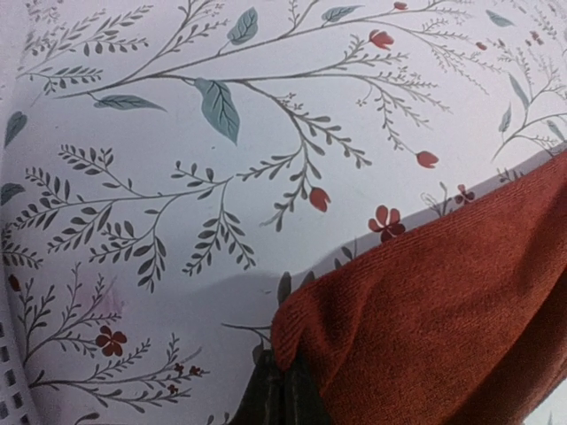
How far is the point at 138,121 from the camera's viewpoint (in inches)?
4.99

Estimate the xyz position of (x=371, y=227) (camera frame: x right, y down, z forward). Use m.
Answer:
(0.038, 0.008, 0.121)

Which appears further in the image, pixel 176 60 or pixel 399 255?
pixel 176 60

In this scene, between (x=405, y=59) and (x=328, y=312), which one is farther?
(x=405, y=59)

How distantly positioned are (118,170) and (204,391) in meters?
0.101

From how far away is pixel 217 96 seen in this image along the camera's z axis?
131mm

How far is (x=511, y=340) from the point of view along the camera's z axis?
0.349 ft

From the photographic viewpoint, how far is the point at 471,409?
0.098m

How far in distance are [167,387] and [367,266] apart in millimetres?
94

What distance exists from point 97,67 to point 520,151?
245 mm

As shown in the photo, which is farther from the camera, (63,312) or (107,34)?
(107,34)

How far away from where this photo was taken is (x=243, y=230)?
0.118m

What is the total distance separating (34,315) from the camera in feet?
0.341

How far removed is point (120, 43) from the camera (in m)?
0.137

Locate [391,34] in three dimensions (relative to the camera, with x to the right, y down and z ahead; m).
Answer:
(0.063, -0.100, 0.146)

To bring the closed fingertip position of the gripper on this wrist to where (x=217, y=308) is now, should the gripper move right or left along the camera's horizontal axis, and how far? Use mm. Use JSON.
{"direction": "left", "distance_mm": 25}

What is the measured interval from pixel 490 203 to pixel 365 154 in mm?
66

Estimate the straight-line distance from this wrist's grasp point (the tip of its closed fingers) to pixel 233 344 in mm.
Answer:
24

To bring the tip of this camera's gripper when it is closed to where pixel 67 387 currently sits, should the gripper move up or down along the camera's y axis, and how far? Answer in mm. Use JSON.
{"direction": "down", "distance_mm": 30}

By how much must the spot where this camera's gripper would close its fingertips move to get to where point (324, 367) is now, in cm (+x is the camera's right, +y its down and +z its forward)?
(1.5, 0.5, 0.3)

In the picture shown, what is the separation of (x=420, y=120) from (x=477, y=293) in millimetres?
86

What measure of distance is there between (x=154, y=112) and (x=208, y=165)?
3.9cm

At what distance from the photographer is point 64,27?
0.461ft

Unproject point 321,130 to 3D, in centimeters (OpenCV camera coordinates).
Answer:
(1.8, -3.4, 13.0)

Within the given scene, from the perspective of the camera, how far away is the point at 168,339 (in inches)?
4.23
